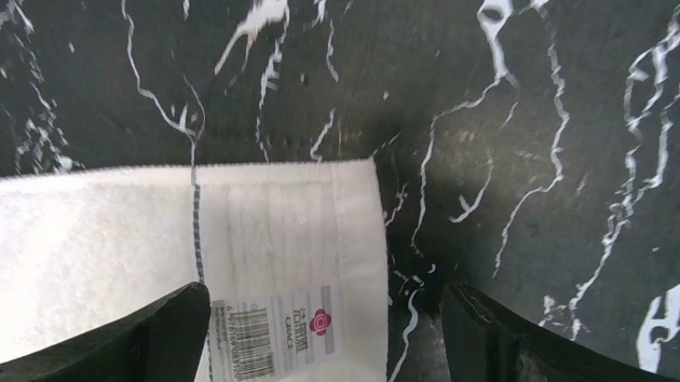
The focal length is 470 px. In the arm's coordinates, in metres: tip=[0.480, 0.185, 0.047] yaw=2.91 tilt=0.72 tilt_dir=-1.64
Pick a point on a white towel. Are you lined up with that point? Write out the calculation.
White towel: at (34, 257)
Spot straight below the gripper: (337, 270)
Offset right in the picture ~ -0.126 m
Offset up in the picture ~ 0.001 m
Picture right, in the arm's axes = (cos(yaw), sin(yaw)) = (cos(2.91), sin(2.91)) = (-0.973, 0.230)
Picture up, in the arm's axes = (-sin(yaw), cos(yaw)) = (-0.230, -0.973)
Move = offset right * picture right + offset up * picture up = -0.126 * (-0.973, 0.230) + 0.001 * (-0.230, -0.973) = (0.122, -0.030) m
Target = tip + move = (0.480, 0.185) + (0.122, -0.030) = (0.602, 0.155) m
Length of the move = sqrt(0.122**2 + (-0.030)**2) = 0.126 m
Lined up (within 0.02 m)? 0.126 >= 0.02, so no
